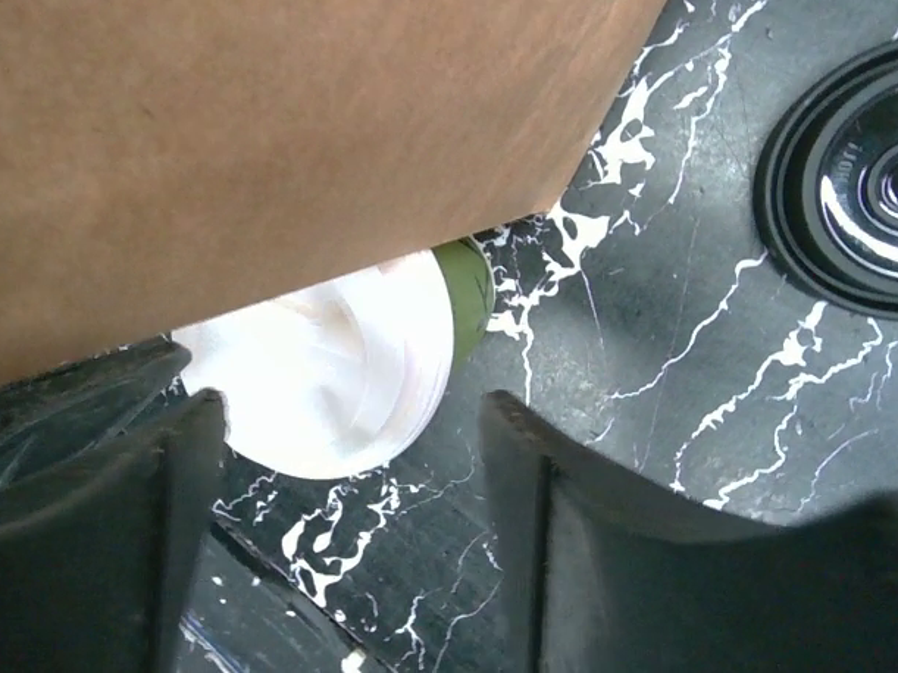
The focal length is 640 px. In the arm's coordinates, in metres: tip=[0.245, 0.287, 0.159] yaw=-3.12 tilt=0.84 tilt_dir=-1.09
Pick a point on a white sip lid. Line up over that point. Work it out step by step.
White sip lid: pixel (327, 360)
Going straight down, the gripper lands at: (394, 379)
Offset right in the image ~ -0.019 m
Offset up in the image ~ 0.004 m
Image right, in the arm's axes = (cos(yaw), sin(yaw)) = (cos(-3.12), sin(-3.12)) = (-1.000, -0.022)
Image up, in the arm's axes = (-sin(yaw), cos(yaw)) = (0.022, -1.000)
Move = offset right * image right + offset up * image up = -0.019 * (-1.000, -0.022) + 0.004 * (0.022, -1.000) = (0.019, -0.004) m
Target = tip + move = (0.245, 0.287) + (0.019, -0.004) = (0.264, 0.283) m
Distance to move = sqrt(0.019**2 + (-0.004)**2) = 0.019 m
Lined up before moving (within 0.02 m)? 0.019 < 0.02, so yes
